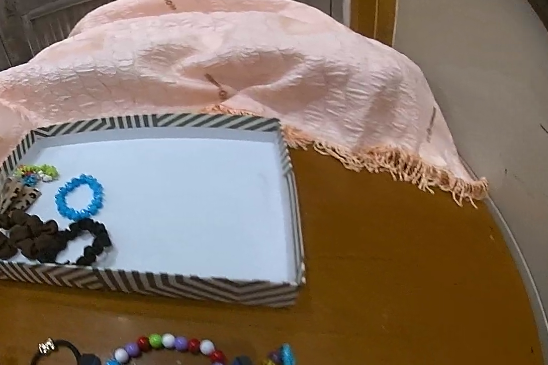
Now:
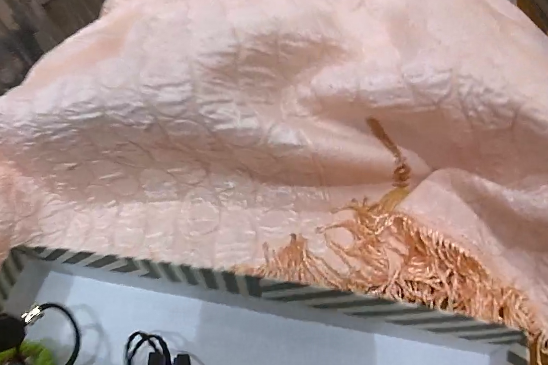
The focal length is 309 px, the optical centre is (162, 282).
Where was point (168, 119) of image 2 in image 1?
[122, 72]
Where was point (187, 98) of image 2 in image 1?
[131, 64]
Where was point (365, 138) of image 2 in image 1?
[205, 82]
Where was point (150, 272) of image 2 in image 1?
[111, 125]
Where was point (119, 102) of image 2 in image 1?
[103, 65]
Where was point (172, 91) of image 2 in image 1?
[125, 62]
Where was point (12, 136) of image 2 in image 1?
[38, 80]
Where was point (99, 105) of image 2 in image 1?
[93, 66]
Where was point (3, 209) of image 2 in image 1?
[17, 122]
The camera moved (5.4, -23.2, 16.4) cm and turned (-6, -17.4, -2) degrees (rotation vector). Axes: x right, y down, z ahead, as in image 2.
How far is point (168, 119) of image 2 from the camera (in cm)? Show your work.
Match in image 1: (122, 72)
Lens distortion: too large to triangulate
Depth by eye: about 14.8 cm
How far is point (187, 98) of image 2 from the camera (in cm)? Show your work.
Match in image 1: (131, 64)
Lens distortion: too large to triangulate
Depth by eye: about 13.7 cm
